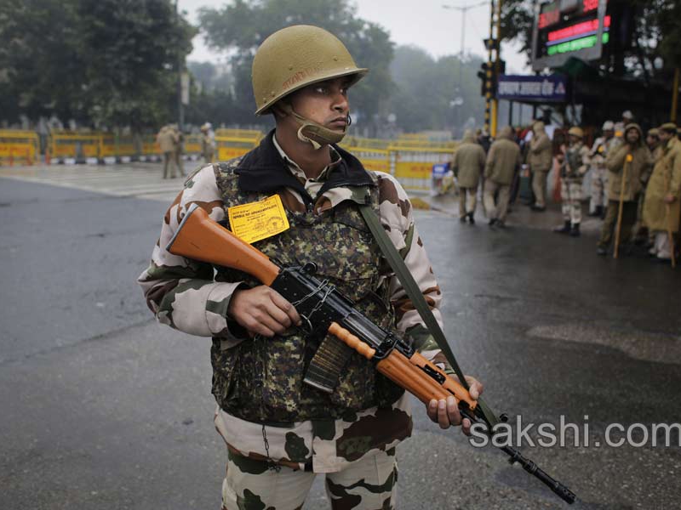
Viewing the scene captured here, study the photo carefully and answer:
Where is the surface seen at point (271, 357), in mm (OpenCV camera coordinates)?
(-182, 273, 1651)

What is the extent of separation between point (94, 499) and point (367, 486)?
156 centimetres

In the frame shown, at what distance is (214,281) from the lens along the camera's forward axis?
1805 millimetres

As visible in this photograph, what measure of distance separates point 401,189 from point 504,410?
2262 millimetres

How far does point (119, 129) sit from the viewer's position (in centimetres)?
2862

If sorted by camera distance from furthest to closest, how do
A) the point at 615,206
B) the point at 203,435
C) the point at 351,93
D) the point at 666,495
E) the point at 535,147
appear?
the point at 351,93 → the point at 535,147 → the point at 615,206 → the point at 203,435 → the point at 666,495

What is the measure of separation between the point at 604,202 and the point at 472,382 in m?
12.0

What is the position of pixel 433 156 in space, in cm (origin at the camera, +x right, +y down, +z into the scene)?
(251, -264, 1663)

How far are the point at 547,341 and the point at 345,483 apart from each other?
11.7 ft

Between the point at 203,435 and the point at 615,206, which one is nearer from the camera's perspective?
the point at 203,435

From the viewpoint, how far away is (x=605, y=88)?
1535 centimetres

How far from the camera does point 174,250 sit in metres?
1.69

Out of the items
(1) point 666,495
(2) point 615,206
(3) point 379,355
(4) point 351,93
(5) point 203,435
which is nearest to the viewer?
(3) point 379,355

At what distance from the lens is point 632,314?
18.8 feet

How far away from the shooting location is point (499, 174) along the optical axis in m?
10.5

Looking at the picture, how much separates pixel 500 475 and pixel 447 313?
2.75 metres

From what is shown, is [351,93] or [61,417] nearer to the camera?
[61,417]

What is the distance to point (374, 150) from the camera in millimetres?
16680

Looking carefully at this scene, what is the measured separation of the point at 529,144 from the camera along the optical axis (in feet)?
45.0

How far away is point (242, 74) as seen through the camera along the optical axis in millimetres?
58686

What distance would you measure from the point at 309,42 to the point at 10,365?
3529 millimetres

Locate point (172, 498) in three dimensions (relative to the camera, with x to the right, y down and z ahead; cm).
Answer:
(-75, 108, 276)
